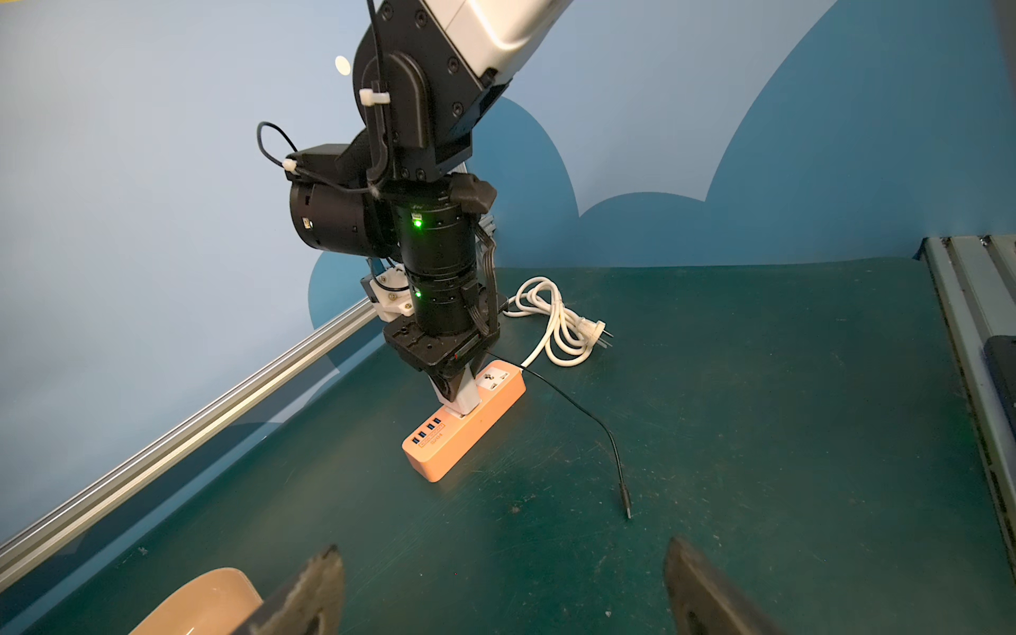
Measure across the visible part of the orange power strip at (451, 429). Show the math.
True size ~ 15.0 cm
Edges: (414, 467), (515, 366)
Size in the image = sqrt((515 - 414)**2 + (467 - 366)**2) = 143 px
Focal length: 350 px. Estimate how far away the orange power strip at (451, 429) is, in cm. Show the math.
Depth = focal length * true size / size in the image = 350 * 15.0 / 143 = 36.7 cm
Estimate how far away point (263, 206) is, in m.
0.513
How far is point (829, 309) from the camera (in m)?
0.392
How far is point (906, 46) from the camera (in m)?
0.360
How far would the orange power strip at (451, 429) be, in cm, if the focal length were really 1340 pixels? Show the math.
Depth = focal length * true size / size in the image = 1340 * 15.0 / 143 = 140.6 cm
